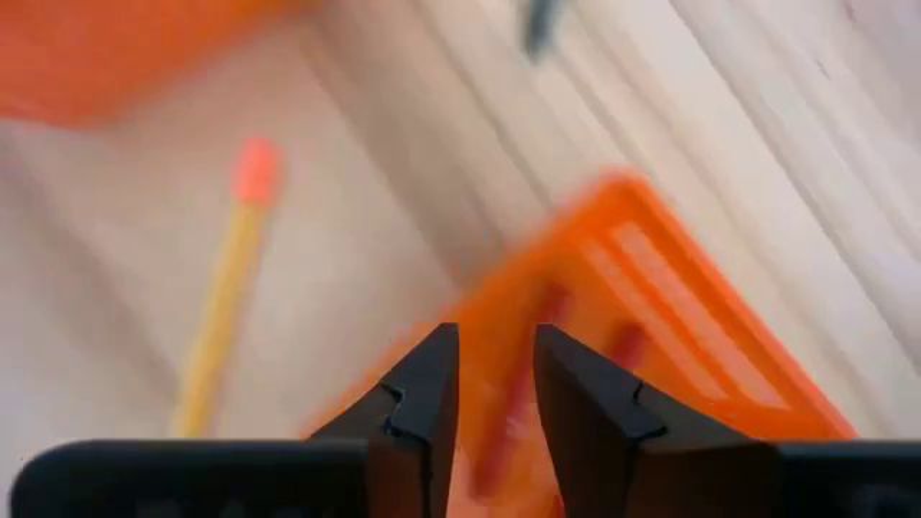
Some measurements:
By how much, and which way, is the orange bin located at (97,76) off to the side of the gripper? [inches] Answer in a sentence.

Relative to the jaws, the side-to-side position of the orange bin located at (97,76) is 5.4in left.

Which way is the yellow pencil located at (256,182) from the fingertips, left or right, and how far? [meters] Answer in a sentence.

To line the gripper up with the yellow pencil located at (256,182), it needs to move 0.091m left.

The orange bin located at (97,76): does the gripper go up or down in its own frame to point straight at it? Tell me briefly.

Move up.

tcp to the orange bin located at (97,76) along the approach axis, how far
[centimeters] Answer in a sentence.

Depth-wise, along the approach, the orange bin located at (97,76) lies in front of the fingers by 8.0cm.

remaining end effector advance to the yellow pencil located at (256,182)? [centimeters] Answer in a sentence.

The yellow pencil located at (256,182) lies ahead of the gripper tips, along the gripper axis, by 9.0cm.

